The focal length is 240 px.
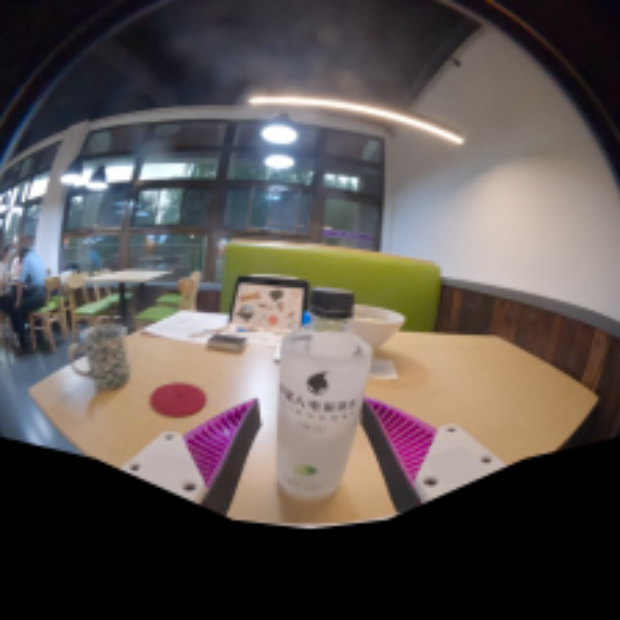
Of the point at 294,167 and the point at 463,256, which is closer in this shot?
the point at 463,256

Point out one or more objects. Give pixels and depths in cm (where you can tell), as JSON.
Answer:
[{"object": "white bowl", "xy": [372, 327], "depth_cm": 49.9}, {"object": "glass cup", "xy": [106, 352]}, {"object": "wooden table", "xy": [485, 388], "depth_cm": 39.4}, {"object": "clear plastic water bottle", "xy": [322, 397]}, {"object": "tablet-like stand", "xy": [267, 303], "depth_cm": 75.0}, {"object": "round red coaster", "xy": [178, 399], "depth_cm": 29.2}]

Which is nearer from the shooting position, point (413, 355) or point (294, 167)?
point (413, 355)

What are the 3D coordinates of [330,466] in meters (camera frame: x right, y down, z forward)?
(0.015, 0.124, 0.161)

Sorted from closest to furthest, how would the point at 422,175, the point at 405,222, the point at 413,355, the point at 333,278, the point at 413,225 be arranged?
the point at 413,355 → the point at 333,278 → the point at 422,175 → the point at 413,225 → the point at 405,222

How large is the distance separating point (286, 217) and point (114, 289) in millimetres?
2762

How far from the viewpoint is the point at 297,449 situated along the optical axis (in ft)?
0.517

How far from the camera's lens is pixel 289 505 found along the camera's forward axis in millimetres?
159

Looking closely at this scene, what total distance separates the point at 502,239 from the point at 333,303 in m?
1.427

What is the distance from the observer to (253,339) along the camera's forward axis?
0.603 metres

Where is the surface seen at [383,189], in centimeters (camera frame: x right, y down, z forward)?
(100.7, -167.1, 299.9)

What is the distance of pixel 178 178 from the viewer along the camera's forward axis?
2.598 metres

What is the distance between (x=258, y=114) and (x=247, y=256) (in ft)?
8.848

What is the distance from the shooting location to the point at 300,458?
0.518 feet

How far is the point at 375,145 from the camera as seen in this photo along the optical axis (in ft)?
9.500

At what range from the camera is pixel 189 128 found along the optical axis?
2411 mm

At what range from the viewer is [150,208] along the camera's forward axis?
2649 millimetres

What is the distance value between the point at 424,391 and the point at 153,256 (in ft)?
11.696
